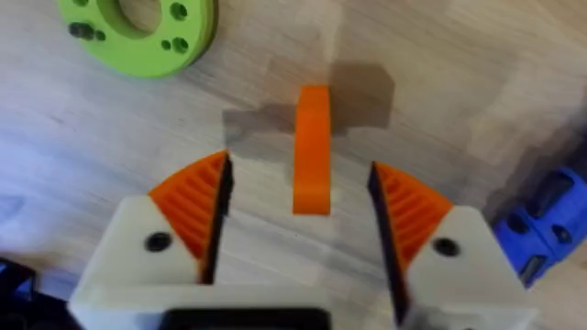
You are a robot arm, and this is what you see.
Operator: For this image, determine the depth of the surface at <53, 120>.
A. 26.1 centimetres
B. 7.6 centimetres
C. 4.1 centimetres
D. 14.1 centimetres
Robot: A
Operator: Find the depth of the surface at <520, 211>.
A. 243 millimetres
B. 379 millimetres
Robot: A
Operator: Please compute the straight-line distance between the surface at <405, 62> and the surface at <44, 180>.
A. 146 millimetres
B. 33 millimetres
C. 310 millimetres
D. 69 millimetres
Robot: C
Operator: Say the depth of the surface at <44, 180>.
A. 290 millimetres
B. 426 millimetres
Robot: A
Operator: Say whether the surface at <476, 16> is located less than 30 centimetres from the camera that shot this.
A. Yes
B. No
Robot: A
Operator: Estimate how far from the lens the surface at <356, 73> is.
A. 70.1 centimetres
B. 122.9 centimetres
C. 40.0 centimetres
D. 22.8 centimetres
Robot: D
